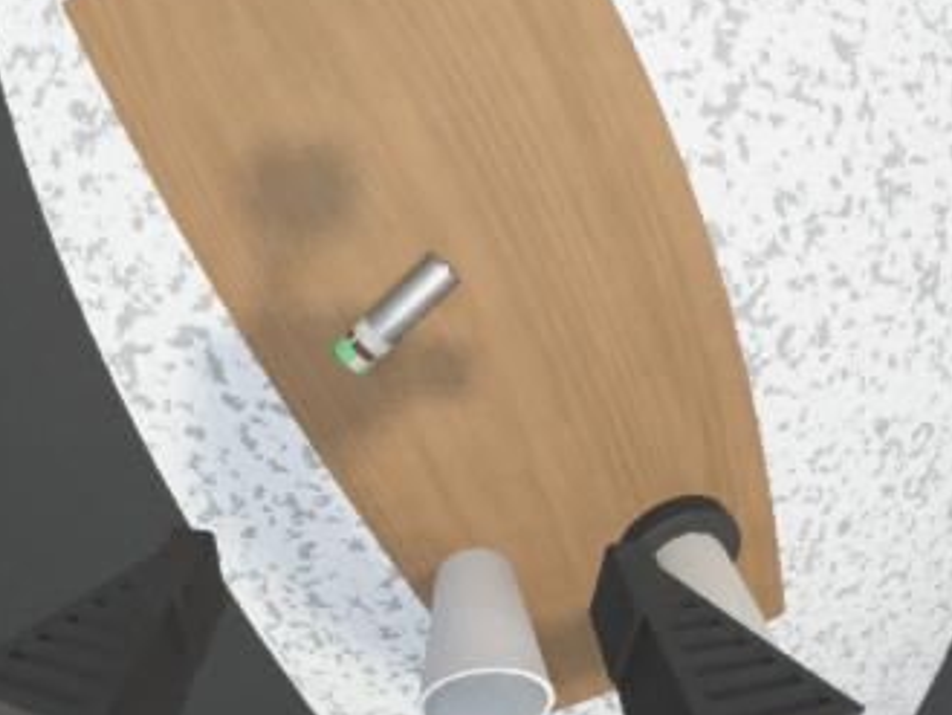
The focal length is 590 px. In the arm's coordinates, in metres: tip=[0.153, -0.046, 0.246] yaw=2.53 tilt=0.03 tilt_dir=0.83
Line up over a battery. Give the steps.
Battery: at (397, 314)
Where the gripper would land: (418, 292)
Offset right in the image ≈ -0.010 m
Offset up in the image ≈ -0.012 m
Image right, in the arm's axes = (cos(yaw), sin(yaw)) = (cos(2.53), sin(2.53)) = (-0.819, 0.574)
Image up, in the arm's axes = (-sin(yaw), cos(yaw)) = (-0.574, -0.819)
Move = offset right × image right + offset up × image up = -0.010 × (-0.819, 0.574) + (-0.012) × (-0.574, -0.819) = (0.015, 0.004) m
Target = tip + move = (0.153, -0.046) + (0.015, 0.004) = (0.168, -0.042) m
Length of the move = √(0.015² + 0.004²) = 0.016 m
Already lined up (within 0.02 m)? 0.016 < 0.02, so yes
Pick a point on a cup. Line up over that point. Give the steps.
Cup: at (481, 641)
Where the gripper would land: (418, 292)
Offset right in the image ≈ 0.040 m
Offset up in the image ≈ -0.167 m
Image right, in the arm's axes = (cos(yaw), sin(yaw)) = (cos(2.53), sin(2.53)) = (-0.819, 0.574)
Image up, in the arm's axes = (-sin(yaw), cos(yaw)) = (-0.574, -0.819)
Move = offset right × image right + offset up × image up = 0.040 × (-0.819, 0.574) + (-0.167) × (-0.574, -0.819) = (0.063, 0.160) m
Target = tip + move = (0.153, -0.046) + (0.063, 0.160) = (0.216, 0.114) m
Length of the move = √(0.063² + 0.160²) = 0.172 m
Already lined up (within 0.02 m)? 0.172 ≥ 0.02, so no
